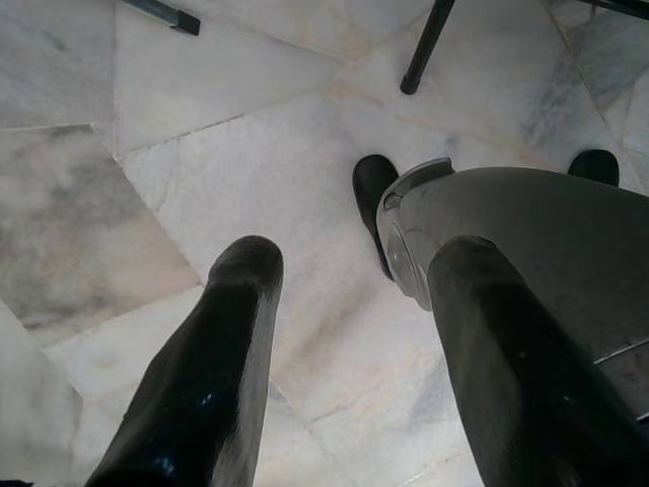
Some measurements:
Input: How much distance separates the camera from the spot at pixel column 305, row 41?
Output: I'd say 0.547 m.
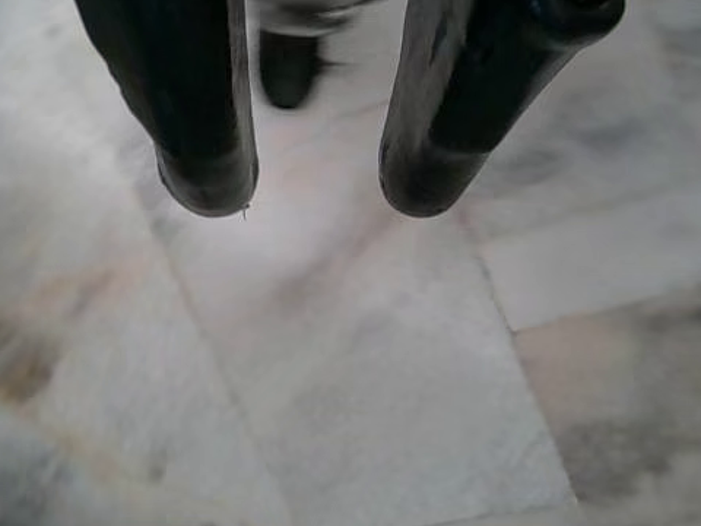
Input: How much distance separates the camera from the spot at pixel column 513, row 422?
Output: I'd say 0.706 m.
